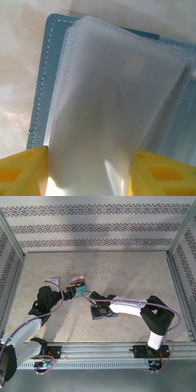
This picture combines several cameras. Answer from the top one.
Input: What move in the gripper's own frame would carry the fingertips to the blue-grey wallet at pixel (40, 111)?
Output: Left by 2.6 centimeters / up by 1.3 centimeters / forward by 2.0 centimeters
